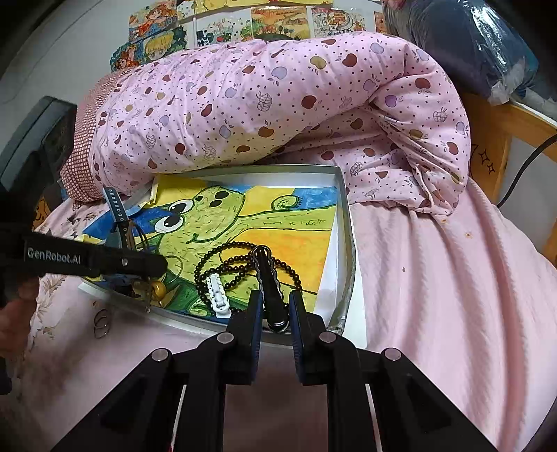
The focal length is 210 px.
Q1. Estimate depth: the point at (x=349, y=363).
A1. ~6.2cm

Q2. Find the depth of the black clip at (x=269, y=282).
A2. ~13.2cm

Q3. Is the point at (x=314, y=319) more distant from the camera than 4cm? Reply YES or NO.
A3. YES

Q4. Do you think the point at (x=342, y=126) or the tray at (x=344, y=208) is closer to the camera?
A4. the tray at (x=344, y=208)

